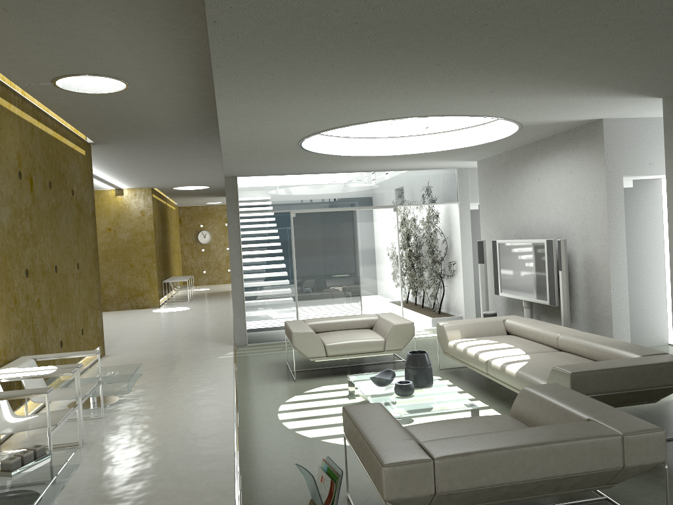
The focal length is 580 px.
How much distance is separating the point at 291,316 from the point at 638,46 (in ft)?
22.4

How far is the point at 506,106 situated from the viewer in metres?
5.14

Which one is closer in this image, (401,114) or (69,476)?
(69,476)

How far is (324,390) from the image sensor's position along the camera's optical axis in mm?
6243

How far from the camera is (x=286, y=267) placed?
9455 millimetres

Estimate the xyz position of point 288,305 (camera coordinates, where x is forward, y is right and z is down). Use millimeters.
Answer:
(9468, -785, 859)

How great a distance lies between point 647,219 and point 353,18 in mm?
4836

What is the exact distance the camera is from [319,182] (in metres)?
9.53

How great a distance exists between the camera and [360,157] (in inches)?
312

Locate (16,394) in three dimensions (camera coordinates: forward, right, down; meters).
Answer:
(4.07, -2.23, 0.99)

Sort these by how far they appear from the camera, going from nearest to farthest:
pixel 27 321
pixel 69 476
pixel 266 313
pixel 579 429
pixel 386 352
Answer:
pixel 579 429 < pixel 69 476 < pixel 27 321 < pixel 386 352 < pixel 266 313

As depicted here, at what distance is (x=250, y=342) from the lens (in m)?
9.36

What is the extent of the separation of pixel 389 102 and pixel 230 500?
317 cm

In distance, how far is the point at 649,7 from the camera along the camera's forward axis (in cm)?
296

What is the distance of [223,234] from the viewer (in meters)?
24.1

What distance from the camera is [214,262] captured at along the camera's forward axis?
24039 mm

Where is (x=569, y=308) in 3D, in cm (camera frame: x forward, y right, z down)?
(635, 254, 61)

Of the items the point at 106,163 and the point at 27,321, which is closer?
the point at 27,321

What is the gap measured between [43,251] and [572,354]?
222 inches

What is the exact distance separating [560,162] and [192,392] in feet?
16.4

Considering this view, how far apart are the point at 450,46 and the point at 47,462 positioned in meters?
3.59

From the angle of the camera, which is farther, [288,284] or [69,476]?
[288,284]

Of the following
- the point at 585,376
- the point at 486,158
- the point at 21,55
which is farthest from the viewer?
the point at 486,158
